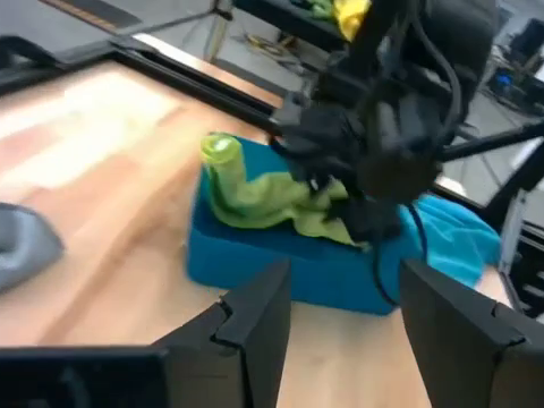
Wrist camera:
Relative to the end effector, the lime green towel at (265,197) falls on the left.
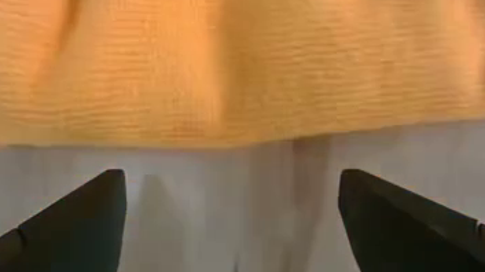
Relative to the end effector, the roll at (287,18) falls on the right.
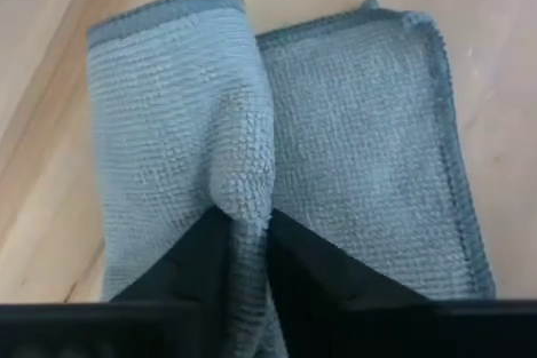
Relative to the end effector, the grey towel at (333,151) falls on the right.
